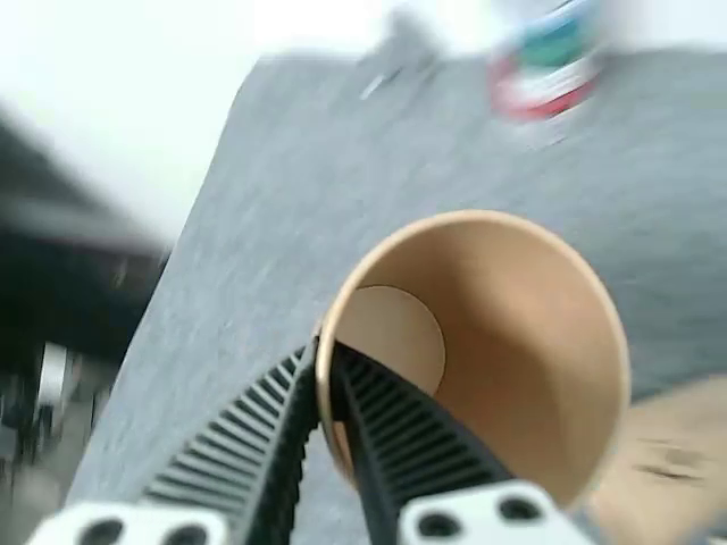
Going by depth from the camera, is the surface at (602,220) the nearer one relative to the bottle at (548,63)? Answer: no
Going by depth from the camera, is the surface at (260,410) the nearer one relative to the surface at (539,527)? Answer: no
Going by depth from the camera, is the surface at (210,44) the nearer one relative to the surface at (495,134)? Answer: no
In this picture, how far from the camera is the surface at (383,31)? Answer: 17.8 in
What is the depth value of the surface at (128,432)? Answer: 16.5 in
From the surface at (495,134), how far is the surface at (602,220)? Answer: 4.3 in
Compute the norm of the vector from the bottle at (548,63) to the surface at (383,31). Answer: 7.7 in
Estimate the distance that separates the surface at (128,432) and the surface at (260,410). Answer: 14.8 in
